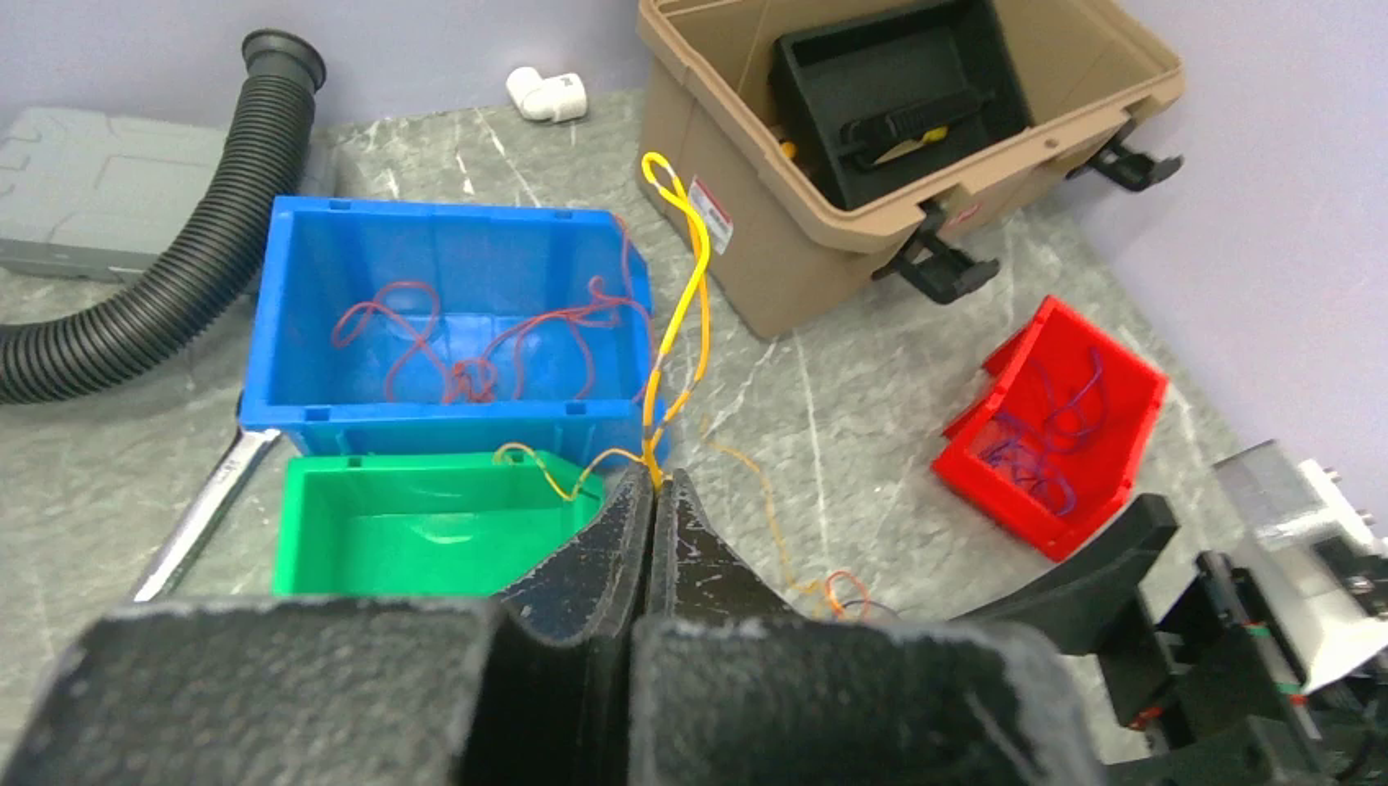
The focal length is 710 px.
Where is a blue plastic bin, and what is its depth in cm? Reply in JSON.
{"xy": [508, 261], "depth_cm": 48.8}
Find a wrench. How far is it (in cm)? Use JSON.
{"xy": [228, 474], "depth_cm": 44.4}
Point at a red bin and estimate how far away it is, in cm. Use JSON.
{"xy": [1038, 459], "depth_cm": 59.7}
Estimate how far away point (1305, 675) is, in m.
0.24
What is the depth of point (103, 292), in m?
0.48
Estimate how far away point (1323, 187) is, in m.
0.59
